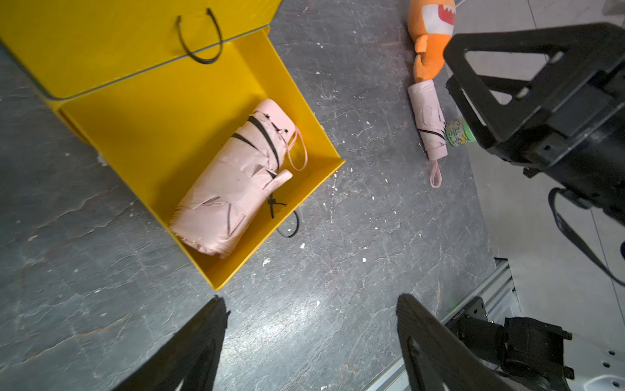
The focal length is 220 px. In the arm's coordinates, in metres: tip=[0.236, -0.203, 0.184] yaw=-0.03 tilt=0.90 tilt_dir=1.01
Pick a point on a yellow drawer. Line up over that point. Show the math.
Yellow drawer: pixel (159, 121)
Going straight down, the gripper lands at: (226, 276)
Error right in the image: about -0.080 m
Error up in the image: about 0.144 m
Image right, in the arm's axes = (cos(yaw), sin(yaw)) = (cos(-0.03), sin(-0.03)) = (1.000, -0.030)
Image up, in the arm's axes = (-sin(yaw), cos(yaw)) = (0.030, 1.000)
Move = error right * image right + error up * image up = -0.080 * (1.000, -0.030) + 0.144 * (0.030, 1.000) = (-0.076, 0.146) m
New position = tip + move = (0.236, -0.203) + (-0.076, 0.146) = (0.160, -0.057) m
Length of the move = sqrt((-0.076)^2 + 0.146^2) = 0.165 m
Lined up before the move (within 0.02 m)? 0.165 >= 0.02, so no
